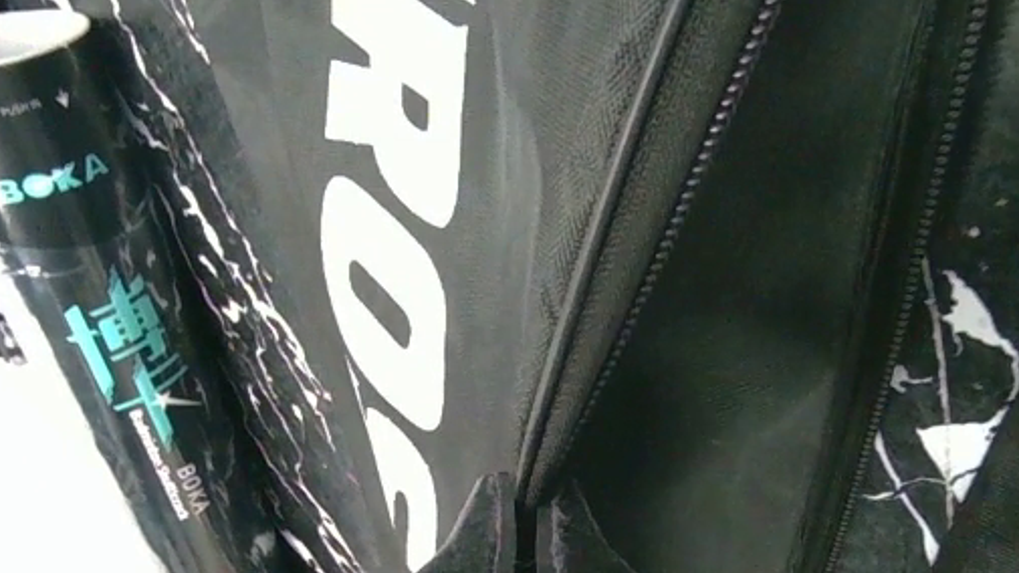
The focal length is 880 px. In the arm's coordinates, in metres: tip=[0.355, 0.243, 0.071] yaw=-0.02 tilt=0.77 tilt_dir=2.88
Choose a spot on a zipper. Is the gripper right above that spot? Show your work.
Zipper: pixel (820, 547)
Spot straight below the gripper: (637, 414)
Error right in the picture ≈ 0.032 m
Error up in the picture ≈ -0.035 m
Picture right, in the arm's axes = (cos(yaw), sin(yaw)) = (cos(-0.02), sin(-0.02)) = (1.000, -0.020)
Picture up, in the arm's axes = (-sin(yaw), cos(yaw)) = (0.020, 1.000)
Move = error right * picture right + error up * picture up = 0.032 * (1.000, -0.020) + (-0.035) * (0.020, 1.000) = (0.031, -0.036) m
New position = tip + move = (0.355, 0.243) + (0.031, -0.036) = (0.386, 0.207) m
Distance to move = sqrt(0.031^2 + (-0.036)^2) = 0.048 m
Lined up (within 0.02 m)? 0.048 >= 0.02, so no
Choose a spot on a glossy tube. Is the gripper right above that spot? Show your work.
Glossy tube: pixel (7, 107)
Spot straight below the gripper: (637, 414)
Error right in the picture ≈ -0.237 m
Error up in the picture ≈ 0.000 m
Picture right, in the arm's axes = (cos(yaw), sin(yaw)) = (cos(-0.02), sin(-0.02)) = (1.000, -0.020)
Picture up, in the arm's axes = (-sin(yaw), cos(yaw)) = (0.020, 1.000)
Move = error right * picture right + error up * picture up = -0.237 * (1.000, -0.020) + 0.000 * (0.020, 1.000) = (-0.237, 0.005) m
New position = tip + move = (0.355, 0.243) + (-0.237, 0.005) = (0.118, 0.248) m
Distance to move = sqrt((-0.237)^2 + 0.005^2) = 0.237 m
Lined up (within 0.02 m)? 0.237 >= 0.02, so no
